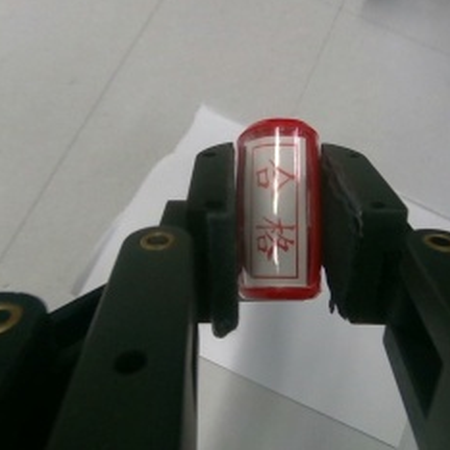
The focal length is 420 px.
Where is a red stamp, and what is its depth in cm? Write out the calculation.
Location: (279, 214)
Edges: (277, 118), (277, 299)
Size in pixels = 299 − 118 = 181 px
True size ≈ 4.6 cm
Depth = focal length × true size ÷ size in pixels = 420 × 4.6 ÷ 181 = 10.7 cm
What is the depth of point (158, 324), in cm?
6.0
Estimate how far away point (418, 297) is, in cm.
7.3
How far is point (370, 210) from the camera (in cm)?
8.2
